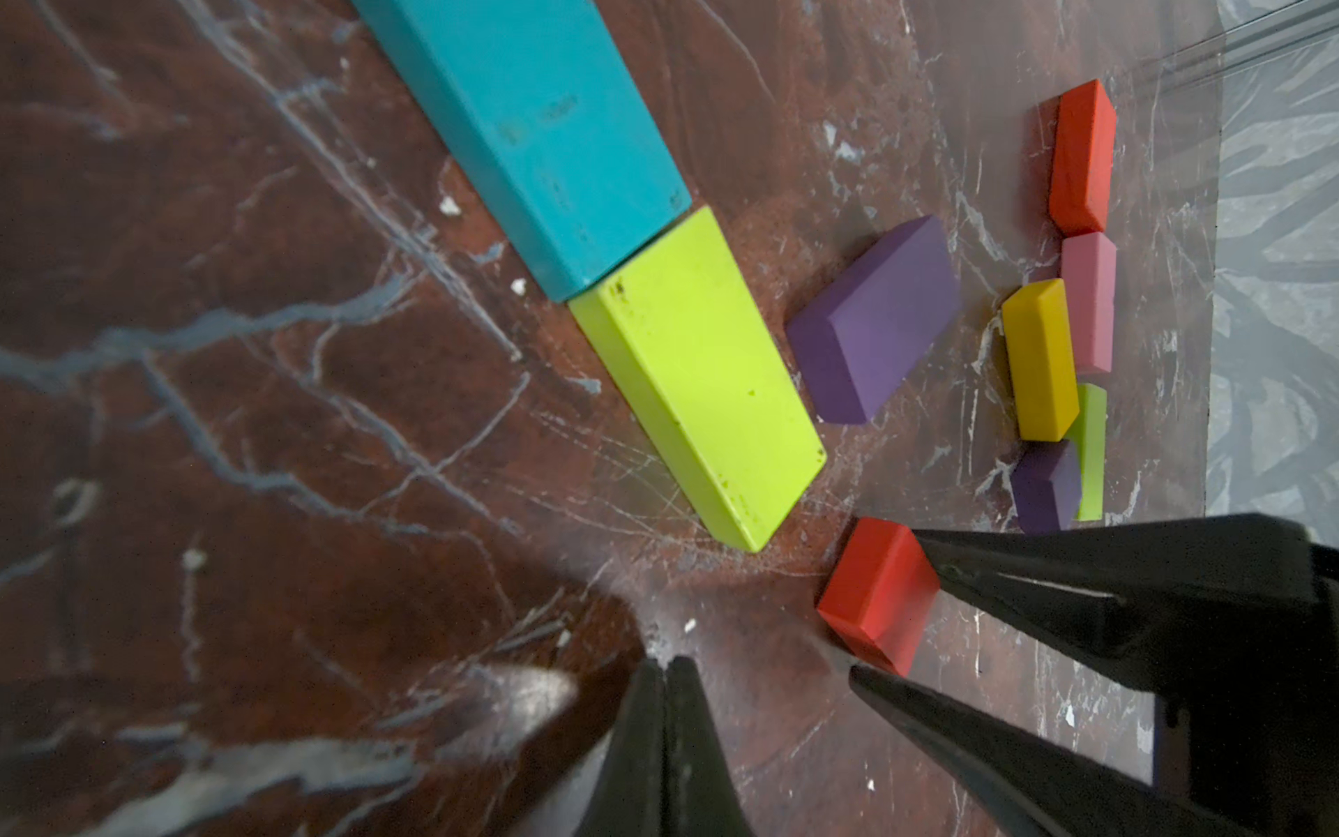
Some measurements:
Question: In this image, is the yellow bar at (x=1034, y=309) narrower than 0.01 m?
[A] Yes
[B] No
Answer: [B] No

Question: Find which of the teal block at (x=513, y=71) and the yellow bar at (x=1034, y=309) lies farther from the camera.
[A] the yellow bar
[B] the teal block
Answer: [A] the yellow bar

